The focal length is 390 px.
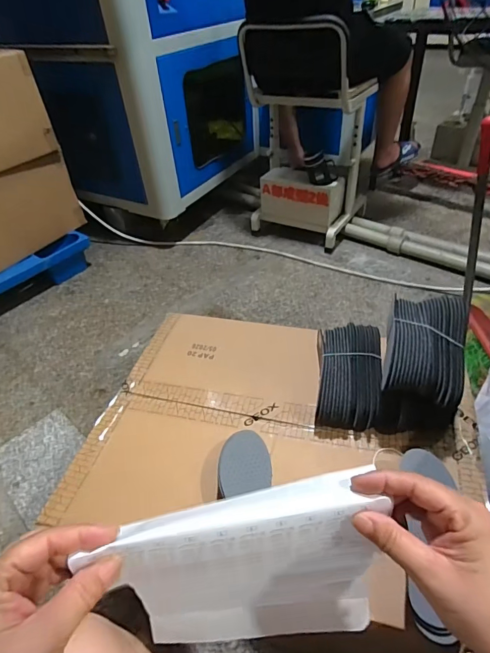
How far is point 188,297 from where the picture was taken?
1.540 metres

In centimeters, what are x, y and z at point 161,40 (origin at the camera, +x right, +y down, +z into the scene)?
(-29.9, -102.2, 140.2)

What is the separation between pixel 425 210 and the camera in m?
2.046

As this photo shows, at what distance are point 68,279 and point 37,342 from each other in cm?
41.0

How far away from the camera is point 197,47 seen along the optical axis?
1.653 m

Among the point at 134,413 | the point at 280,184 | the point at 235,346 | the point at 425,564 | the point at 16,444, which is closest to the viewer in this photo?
the point at 425,564

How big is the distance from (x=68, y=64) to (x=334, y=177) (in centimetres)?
107.3

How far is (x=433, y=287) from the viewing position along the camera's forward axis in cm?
150.3

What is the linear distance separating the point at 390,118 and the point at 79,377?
1820 mm

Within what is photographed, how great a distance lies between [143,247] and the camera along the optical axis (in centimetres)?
188.5

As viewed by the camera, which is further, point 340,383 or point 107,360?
point 107,360

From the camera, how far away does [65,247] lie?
5.500ft

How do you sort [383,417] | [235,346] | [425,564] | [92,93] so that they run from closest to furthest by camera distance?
[425,564], [383,417], [235,346], [92,93]

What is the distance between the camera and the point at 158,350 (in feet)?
2.631

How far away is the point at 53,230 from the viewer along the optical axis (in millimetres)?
1640

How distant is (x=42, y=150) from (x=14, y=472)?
1172 mm

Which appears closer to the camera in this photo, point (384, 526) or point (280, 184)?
point (384, 526)

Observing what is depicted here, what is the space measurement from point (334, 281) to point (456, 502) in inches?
54.01

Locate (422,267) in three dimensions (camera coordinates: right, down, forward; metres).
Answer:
(0.732, -0.243, 1.625)

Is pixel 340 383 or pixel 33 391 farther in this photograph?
pixel 33 391

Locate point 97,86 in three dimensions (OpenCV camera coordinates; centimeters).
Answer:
(-53.4, -86.7, 142.2)

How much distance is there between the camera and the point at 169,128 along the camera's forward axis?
1.556m

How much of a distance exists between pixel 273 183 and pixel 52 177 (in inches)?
35.97
